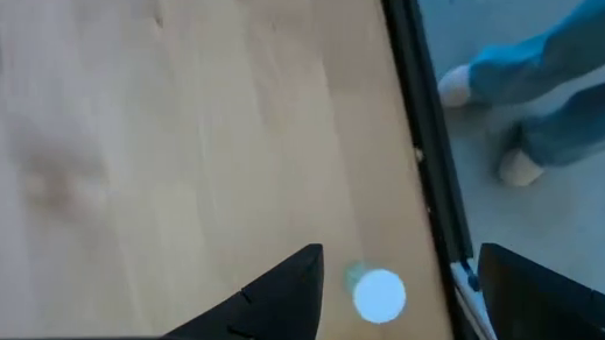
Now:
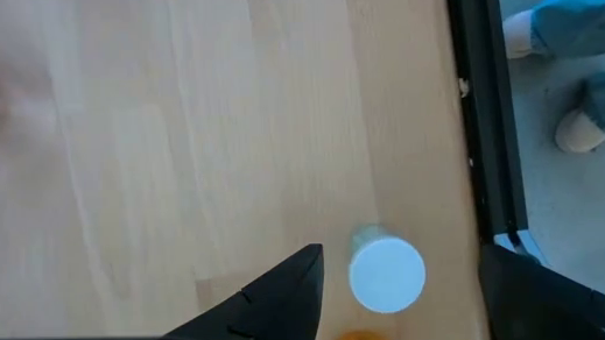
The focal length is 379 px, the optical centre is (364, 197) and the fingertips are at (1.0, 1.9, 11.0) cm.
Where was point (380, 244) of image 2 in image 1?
[375, 275]
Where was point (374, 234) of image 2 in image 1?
[364, 269]
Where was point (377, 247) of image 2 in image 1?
[373, 277]
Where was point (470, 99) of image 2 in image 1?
[424, 162]
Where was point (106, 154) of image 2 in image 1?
[149, 221]
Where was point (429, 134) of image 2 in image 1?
[397, 191]
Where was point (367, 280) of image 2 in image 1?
[367, 296]
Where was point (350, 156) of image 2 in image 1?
[339, 211]
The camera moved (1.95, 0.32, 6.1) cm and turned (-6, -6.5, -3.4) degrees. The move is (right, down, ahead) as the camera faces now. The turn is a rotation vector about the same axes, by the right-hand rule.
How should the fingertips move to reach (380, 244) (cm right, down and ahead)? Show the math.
Match in image 1: (375, 275)
Lens distortion: small
With the camera's turn undone = (375, 275) rotated by (6, 6.5, 3.4) degrees = (414, 237)
Parallax in x = 414 − 380 = 34 px
Pixels from centre = 414 − 364 = 50 px
Depth = (focal length × move right − pixels from centre × move ahead) / parallax = (379 × 1.95 − 50 × 6.1) / 34 = (739.05 − 305) / 34 = 434.05 / 34 = 12.8 cm
Right of the camera = (x − centre x) × depth / focal length = (380 − 364) × 12.8 / 379 = 0.5 cm
Down from the camera = (y − centre y) × depth / focal length = (244 − 197) × 12.8 / 379 = 1.6 cm
Offset = (right, down, depth) − fingertips = (0.5, 1.6, 12.8) − (1.0, 1.9, 11.0) = (-0.5, -0.3, 1.8) cm
Would closing now pinch that exact spot? no
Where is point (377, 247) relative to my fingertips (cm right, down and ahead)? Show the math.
Match in image 1: (373, 277)
Lens distortion: small
With the camera's turn undone = (373, 277) rotated by (6, 6.5, 3.4) degrees = (412, 238)
Parallax in x = 412 − 377 = 35 px
Pixels from centre = 412 − 364 = 48 px
Depth = (focal length × move right − pixels from centre × move ahead) / parallax = (379 × 1.95 − 48 × 6.1) / 35 = (739.05 − 292.8) / 35 = 446.25 / 35 = 12.8 cm
Right of the camera = (x − centre x) × depth / focal length = (377 − 364) × 12.8 / 379 = 0.4 cm
Down from the camera = (y − centre y) × depth / focal length = (247 − 197) × 12.8 / 379 = 1.7 cm
Offset = (right, down, depth) − fingertips = (0.4, 1.7, 12.8) − (1.0, 1.9, 11.0) = (-0.6, -0.2, 1.8) cm
Would closing now pinch that exact spot? no
